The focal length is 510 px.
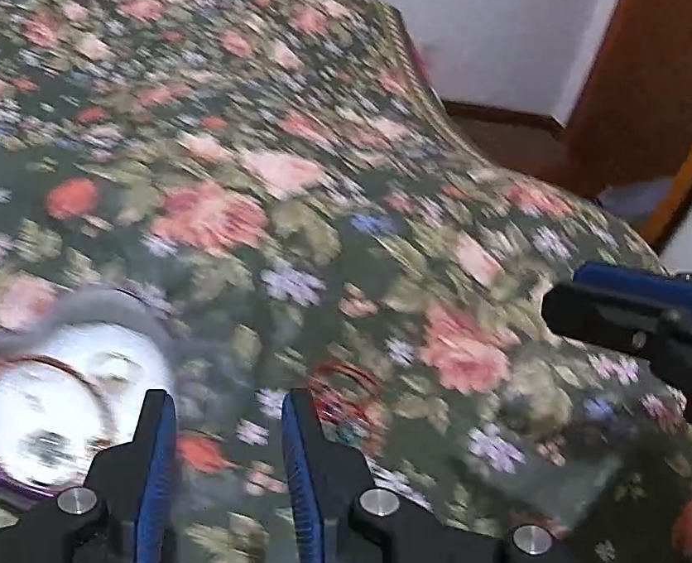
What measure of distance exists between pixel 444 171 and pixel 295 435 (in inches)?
14.86

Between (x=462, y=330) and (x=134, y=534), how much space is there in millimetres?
243

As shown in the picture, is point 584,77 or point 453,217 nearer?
point 453,217

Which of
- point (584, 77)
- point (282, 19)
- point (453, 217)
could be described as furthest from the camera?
point (584, 77)

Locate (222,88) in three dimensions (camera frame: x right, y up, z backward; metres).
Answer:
(-0.112, 0.185, -0.450)

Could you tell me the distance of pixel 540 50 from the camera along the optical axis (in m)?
1.980

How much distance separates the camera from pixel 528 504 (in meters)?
0.218

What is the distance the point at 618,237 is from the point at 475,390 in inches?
8.19

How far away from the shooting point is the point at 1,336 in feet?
0.557

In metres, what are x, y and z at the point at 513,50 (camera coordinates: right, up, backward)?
(0.758, 0.958, -1.936)

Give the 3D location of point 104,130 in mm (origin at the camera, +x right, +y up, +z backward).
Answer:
(-188, 123, -360)

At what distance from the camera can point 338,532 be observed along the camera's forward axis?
75mm

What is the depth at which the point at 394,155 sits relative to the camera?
21.44 inches

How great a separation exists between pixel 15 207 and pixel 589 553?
0.353 meters

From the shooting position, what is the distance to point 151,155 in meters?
0.287

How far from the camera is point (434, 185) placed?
0.363 m

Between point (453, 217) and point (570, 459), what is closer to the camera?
point (570, 459)

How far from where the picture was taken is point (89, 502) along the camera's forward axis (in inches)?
2.78

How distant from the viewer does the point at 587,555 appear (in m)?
0.196

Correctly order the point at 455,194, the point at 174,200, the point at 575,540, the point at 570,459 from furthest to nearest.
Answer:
the point at 455,194
the point at 174,200
the point at 570,459
the point at 575,540

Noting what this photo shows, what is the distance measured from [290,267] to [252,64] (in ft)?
1.501

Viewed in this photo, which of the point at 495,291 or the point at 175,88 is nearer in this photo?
the point at 495,291

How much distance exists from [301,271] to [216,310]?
0.049m
